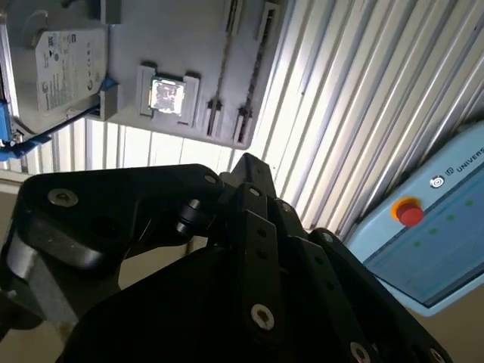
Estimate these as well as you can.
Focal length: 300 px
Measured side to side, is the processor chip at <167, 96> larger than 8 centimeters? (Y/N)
N
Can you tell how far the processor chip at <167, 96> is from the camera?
Roughly 32 centimeters
